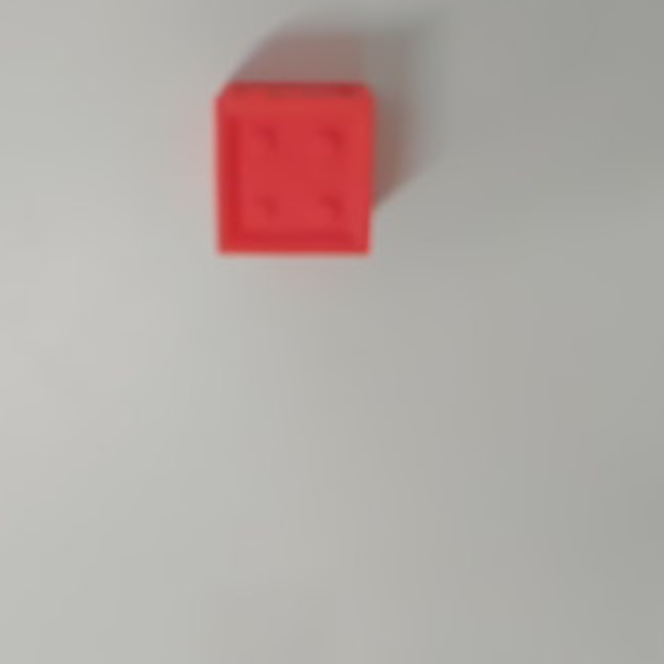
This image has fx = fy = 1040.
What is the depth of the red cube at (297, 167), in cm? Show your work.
Physical size ≈ 5.3 cm
Endpoints: (218, 167), (373, 167)
Size in pixels = 373 - 218 = 155 px
Depth = focal length × physical size / size in pixels = 1040 × 5.3 / 155 = 35.6 cm
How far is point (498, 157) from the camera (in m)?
0.402
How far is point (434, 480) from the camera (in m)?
0.442
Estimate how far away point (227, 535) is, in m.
0.452
